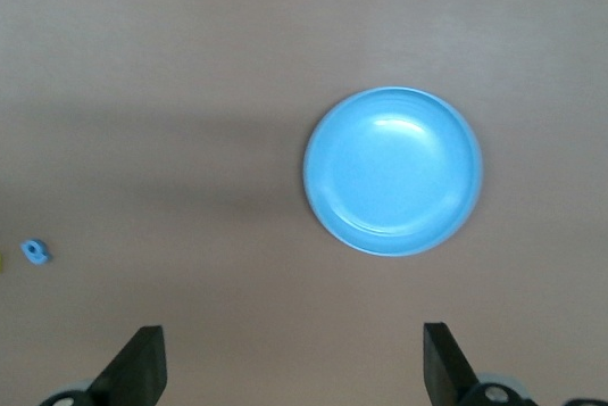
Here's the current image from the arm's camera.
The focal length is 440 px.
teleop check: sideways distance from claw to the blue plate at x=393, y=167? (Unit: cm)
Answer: 9.6 centimetres to the right
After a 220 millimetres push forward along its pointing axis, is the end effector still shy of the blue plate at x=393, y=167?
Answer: yes
